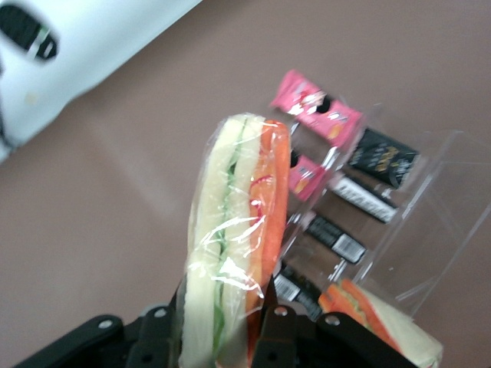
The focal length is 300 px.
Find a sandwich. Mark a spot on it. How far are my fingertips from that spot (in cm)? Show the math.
Where the fingertips would meet: at (230, 285), depth ≈ 15.5 cm
Sandwich: at (238, 216), depth ≈ 14.8 cm
Forward = object depth - fingertip depth = 14.8 - 15.5 = -0.7 cm
Right of the fingertips ≈ 0.4 cm
Down from the fingertips ≈ -3.7 cm
Straight-line distance = √(forward² + right² + down²) = √((-0.7)² + 0.4² + (-3.7)²) = 3.8 cm
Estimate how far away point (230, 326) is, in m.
0.122
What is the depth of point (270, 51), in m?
0.482
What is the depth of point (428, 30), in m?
0.449
